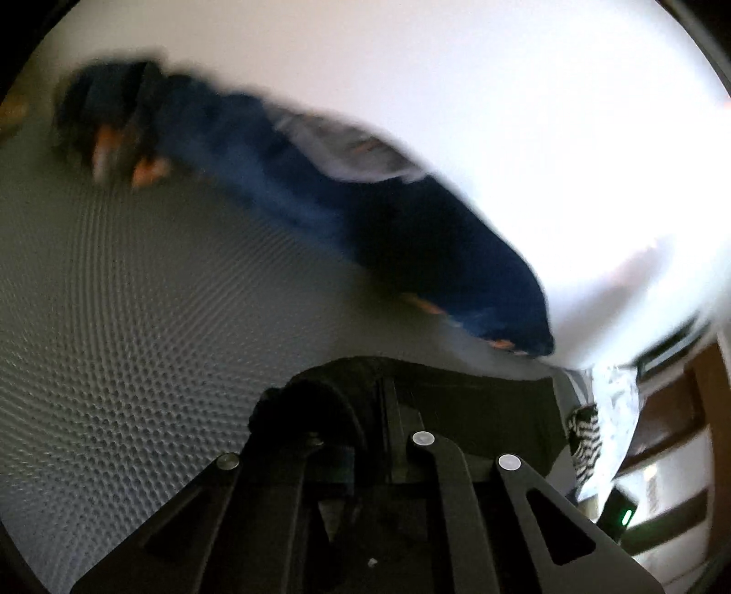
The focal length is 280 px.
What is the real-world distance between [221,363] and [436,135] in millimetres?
265

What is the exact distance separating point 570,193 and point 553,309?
295 mm

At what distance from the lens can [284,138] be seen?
0.150 metres

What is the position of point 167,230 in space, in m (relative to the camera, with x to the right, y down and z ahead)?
(-0.134, -0.054, 0.151)

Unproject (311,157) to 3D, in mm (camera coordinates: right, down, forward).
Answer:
(-35, -96, 158)

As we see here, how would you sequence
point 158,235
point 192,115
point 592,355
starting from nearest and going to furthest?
point 192,115
point 158,235
point 592,355

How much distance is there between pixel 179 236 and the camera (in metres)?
0.156

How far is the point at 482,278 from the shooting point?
26.9 centimetres

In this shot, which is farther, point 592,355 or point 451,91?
point 592,355

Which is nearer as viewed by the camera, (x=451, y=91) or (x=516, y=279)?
(x=451, y=91)

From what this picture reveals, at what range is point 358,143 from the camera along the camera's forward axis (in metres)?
0.176

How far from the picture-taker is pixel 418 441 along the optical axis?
0.248ft

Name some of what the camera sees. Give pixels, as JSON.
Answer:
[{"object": "pants", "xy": [457, 393]}]

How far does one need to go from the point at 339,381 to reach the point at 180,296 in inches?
4.47

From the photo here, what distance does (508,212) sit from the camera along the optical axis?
30.5 cm

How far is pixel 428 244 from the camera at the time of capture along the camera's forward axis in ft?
0.736

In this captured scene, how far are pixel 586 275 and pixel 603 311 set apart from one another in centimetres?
23.2

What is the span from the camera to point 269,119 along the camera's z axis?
14.7 cm
